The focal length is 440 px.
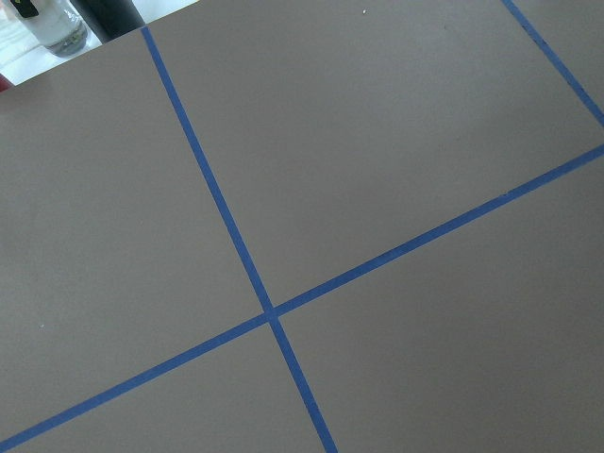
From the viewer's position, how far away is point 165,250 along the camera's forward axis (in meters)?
0.469

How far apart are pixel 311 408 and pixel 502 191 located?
0.943 ft

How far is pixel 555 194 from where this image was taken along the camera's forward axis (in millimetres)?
443

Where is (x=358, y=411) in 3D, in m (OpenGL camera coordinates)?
(0.051, -0.169, -0.405)

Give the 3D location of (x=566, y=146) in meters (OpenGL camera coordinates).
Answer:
(0.275, 0.086, -0.456)

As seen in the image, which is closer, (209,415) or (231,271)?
(209,415)

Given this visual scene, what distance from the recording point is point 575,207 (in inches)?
17.23

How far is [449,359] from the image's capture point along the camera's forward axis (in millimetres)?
410

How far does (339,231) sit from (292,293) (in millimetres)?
80

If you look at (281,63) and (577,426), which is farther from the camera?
(281,63)

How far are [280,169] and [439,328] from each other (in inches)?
9.13

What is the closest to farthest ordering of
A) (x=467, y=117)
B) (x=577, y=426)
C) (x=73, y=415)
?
(x=577, y=426) < (x=73, y=415) < (x=467, y=117)

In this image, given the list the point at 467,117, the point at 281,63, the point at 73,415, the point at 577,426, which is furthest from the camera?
the point at 281,63

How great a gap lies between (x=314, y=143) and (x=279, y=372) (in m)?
0.244

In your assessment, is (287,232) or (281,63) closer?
(287,232)

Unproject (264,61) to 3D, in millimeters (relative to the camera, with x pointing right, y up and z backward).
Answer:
(-45, 200, -525)

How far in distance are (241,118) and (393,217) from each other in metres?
0.208

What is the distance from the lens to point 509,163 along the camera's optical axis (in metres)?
0.457

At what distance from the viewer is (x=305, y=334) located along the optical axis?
42.9 centimetres

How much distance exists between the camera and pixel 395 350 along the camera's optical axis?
0.416 metres

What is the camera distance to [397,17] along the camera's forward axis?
20.61 inches

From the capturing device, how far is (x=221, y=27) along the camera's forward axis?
21.48 inches

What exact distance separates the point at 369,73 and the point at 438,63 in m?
0.078
